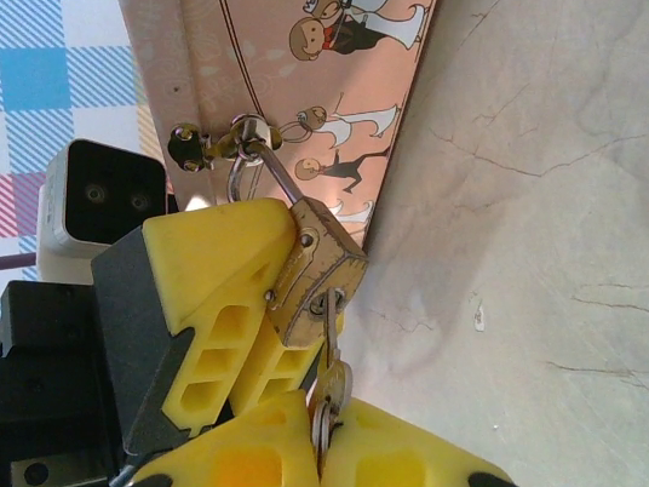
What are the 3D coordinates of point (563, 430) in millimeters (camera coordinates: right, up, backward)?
(62, -49, -124)

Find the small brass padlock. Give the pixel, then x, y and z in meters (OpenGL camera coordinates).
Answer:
(317, 268), at (-0.002, -0.006, -0.111)

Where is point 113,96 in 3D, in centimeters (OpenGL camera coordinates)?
(-30.6, 21.3, -67.7)

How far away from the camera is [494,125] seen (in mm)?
139

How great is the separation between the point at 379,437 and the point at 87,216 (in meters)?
0.14

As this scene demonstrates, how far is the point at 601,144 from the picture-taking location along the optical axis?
10.3 cm

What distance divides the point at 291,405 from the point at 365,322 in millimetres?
193

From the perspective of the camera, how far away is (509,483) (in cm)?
6.2

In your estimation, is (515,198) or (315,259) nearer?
(315,259)

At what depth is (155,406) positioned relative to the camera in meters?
0.12

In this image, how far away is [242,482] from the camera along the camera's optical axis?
0.240ft

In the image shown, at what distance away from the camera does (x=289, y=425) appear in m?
0.08

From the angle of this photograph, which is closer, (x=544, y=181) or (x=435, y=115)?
(x=544, y=181)

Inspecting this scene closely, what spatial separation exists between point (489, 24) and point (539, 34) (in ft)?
0.07

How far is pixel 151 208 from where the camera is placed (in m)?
0.19

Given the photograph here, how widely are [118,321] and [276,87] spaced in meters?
0.09

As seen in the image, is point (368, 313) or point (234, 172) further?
point (368, 313)

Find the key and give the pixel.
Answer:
[331,356]

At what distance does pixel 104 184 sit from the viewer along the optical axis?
0.594ft
